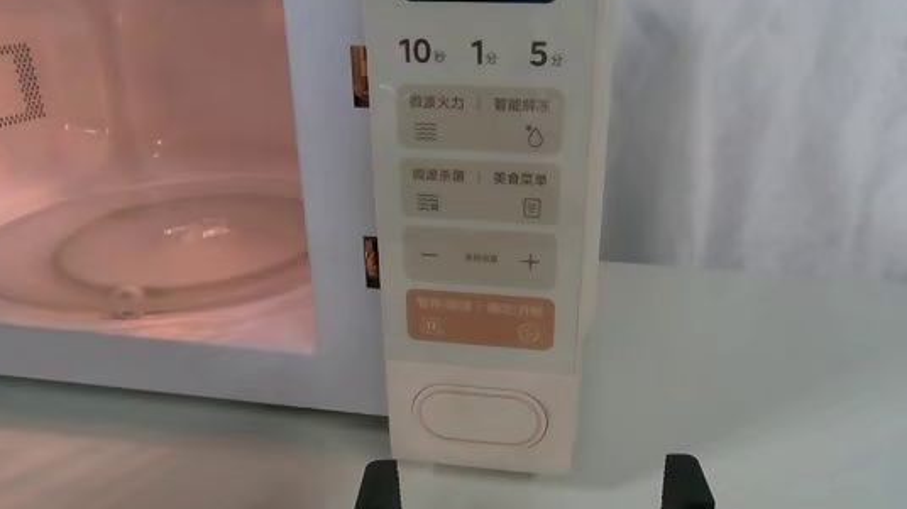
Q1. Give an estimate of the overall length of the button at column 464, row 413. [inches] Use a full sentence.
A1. Tip to tip, the button at column 464, row 413 measures about 2.2 in.

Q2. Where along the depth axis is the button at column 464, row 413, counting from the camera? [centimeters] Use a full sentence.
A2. Along the camera's viewing axis, the button at column 464, row 413 is 28.3 cm out.

